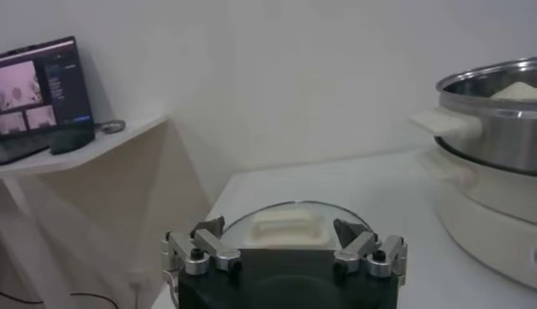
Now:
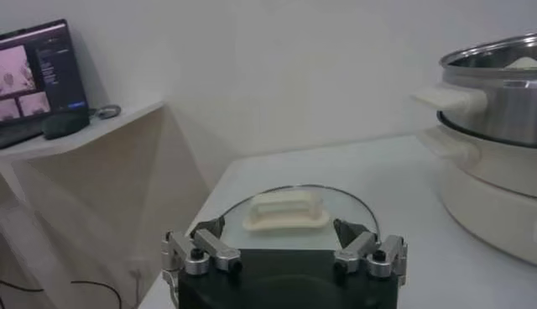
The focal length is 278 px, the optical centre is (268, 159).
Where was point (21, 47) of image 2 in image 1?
[30, 62]
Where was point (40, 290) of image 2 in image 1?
[39, 303]
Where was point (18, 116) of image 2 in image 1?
[24, 129]
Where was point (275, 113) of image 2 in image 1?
[277, 129]
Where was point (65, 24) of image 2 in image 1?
[73, 41]
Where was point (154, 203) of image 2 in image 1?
[156, 216]
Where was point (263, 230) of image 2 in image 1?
[264, 247]
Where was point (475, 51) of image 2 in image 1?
[470, 75]
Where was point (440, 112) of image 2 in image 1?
[437, 137]
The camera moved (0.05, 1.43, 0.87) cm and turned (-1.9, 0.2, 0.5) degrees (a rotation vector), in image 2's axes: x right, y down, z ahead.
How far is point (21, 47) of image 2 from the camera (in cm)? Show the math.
Match in image 1: (30, 62)
Lens distortion: small
With the camera's turn undone = (30, 62) rotated by (1.9, -0.2, -0.5) degrees = (25, 53)
Shift in y = 53 - 47 = 6 px, too small to triangulate
Depth by eye: about 76.8 cm
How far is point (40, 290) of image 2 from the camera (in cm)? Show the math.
Match in image 1: (39, 303)
Lens distortion: small
With the camera's turn undone = (39, 303) rotated by (1.9, -0.2, -0.5) degrees = (42, 294)
Shift in y = 294 - 290 = 4 px, too small to triangulate
Depth by eye: about 96.8 cm
